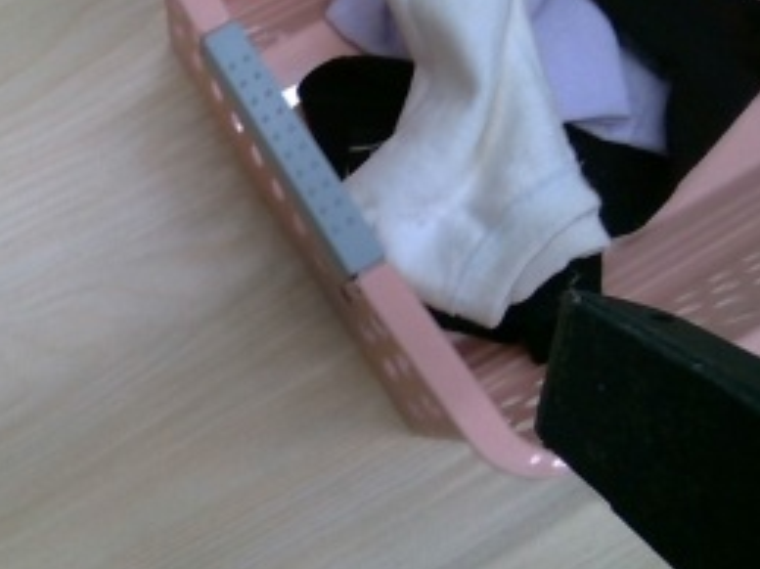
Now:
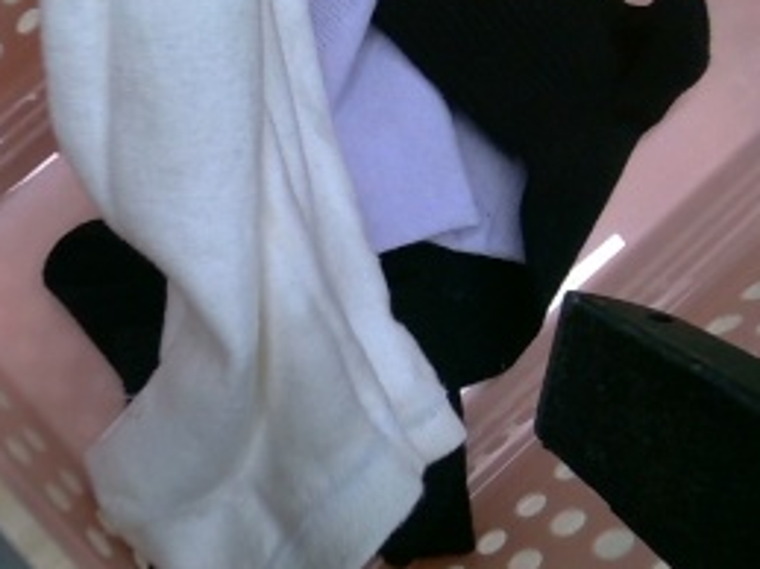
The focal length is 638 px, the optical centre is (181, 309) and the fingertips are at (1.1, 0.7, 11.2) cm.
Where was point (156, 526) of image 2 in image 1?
[388, 224]
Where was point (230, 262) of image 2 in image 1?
[491, 23]
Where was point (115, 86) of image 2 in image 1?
out of view
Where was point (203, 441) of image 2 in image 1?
[442, 153]
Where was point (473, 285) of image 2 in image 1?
[615, 169]
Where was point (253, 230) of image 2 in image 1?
[504, 17]
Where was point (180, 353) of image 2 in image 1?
[429, 97]
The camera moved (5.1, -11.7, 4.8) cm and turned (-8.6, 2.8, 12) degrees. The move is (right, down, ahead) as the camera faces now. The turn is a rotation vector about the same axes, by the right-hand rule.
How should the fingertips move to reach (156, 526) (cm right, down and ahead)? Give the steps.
In image 1: (388, 224)
Lens distortion: small
Without the rotation = (388, 224) rotated by (8.6, -2.8, -12) degrees = (328, 87)
Disparity in y = 87 - 526 = -439 px
Pixels from centre = 87 - 309 = -222 px
Depth = (focal length × move down - pixels from centre × move ahead) / disparity = (638 × (-11.7) - (-222) × 4.8) / (-439) = (-7464.6 - (-1065.6)) / (-439) = -6399 / (-439) = 14.6 cm
Right of the camera = (x - centre x) × depth / focal length = (156 - 181) × 14.6 / 638 = -0.6 cm
Down from the camera = (y - centre y) × depth / focal length = (526 - 309) × 14.6 / 638 = 5.0 cm
From the fingertips = (right, down, depth) - fingertips = (-0.6, 5.0, 14.6) - (1.1, 0.7, 11.2) = (-1.7, 4.3, 3.4) cm
Is that point where the fingertips would close? no
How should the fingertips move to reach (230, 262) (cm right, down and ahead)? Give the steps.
In image 1: (491, 23)
Lens distortion: small
Without the rotation = (491, 23) rotated by (8.6, -2.8, -12) degrees = (399, -155)
Disparity in y = -155 - 262 = -417 px
Pixels from centre = -155 - 309 = -464 px
Depth = (focal length × move down - pixels from centre × move ahead) / disparity = (638 × (-11.7) - (-464) × 4.8) / (-417) = (-7464.6 - (-2227.2)) / (-417) = -5237.4 / (-417) = 12.6 cm
Right of the camera = (x - centre x) × depth / focal length = (230 - 181) × 12.6 / 638 = 1.0 cm
Down from the camera = (y - centre y) × depth / focal length = (262 - 309) × 12.6 / 638 = -0.9 cm
From the fingertips = (right, down, depth) - fingertips = (1.0, -0.9, 12.6) - (1.1, 0.7, 11.2) = (-0.1, -1.6, 1.4) cm
Is that point where the fingertips would close? no
